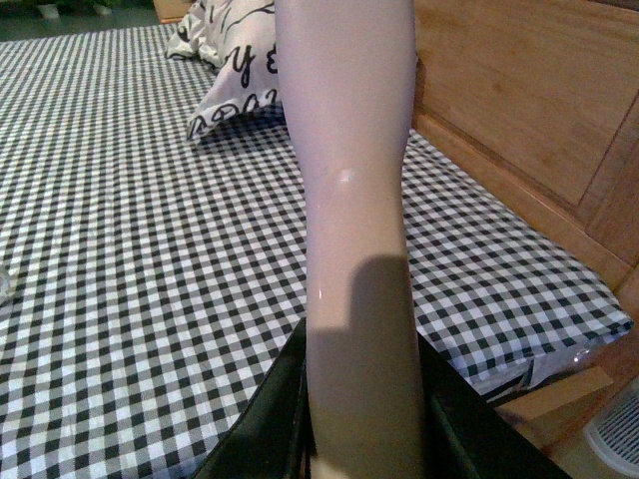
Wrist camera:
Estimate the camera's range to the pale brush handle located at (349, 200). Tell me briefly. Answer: Maybe 0.086 m.
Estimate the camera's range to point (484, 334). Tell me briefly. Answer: Maybe 0.379 m.
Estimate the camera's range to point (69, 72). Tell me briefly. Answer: Maybe 0.977 m.
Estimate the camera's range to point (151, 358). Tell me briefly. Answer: Maybe 0.366 m.
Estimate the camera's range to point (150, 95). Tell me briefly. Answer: Maybe 0.858 m.
